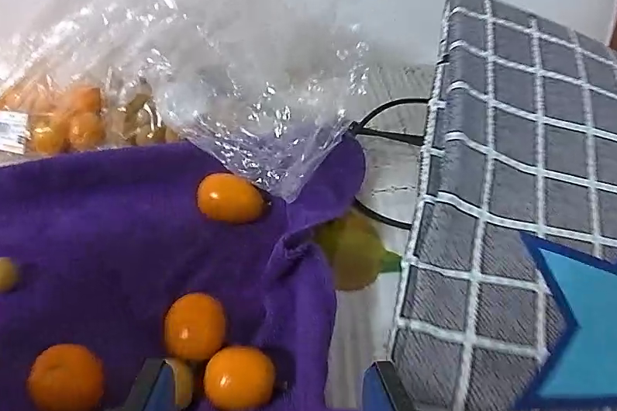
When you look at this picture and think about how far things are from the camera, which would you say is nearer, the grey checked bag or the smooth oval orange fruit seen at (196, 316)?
The smooth oval orange fruit.
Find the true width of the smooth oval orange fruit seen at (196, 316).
Approx. 3.2 cm.
